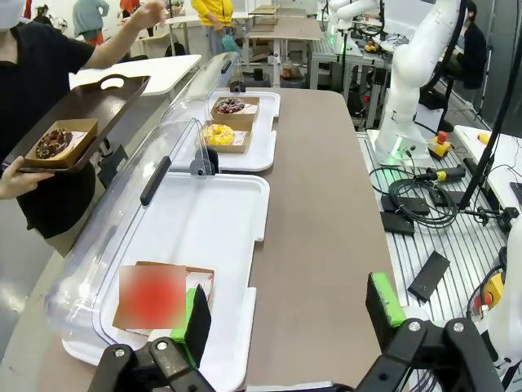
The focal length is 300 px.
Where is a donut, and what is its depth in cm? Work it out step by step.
Position in the image: (229, 105)
Endpoints: (217, 105), (245, 105)
Apparent size = 245 - 217 = 28 px
Physical size ~ 9.0 cm
Distance from the camera = focal length * physical size / apparent size = 300 * 9.0 / 28 = 96.4 cm
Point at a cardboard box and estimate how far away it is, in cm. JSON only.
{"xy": [87, 126], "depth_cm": 52.8}
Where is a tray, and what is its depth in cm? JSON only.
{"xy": [182, 220], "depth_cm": 58.8}
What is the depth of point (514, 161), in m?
0.900
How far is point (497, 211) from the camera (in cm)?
71.8
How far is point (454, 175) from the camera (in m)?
0.892
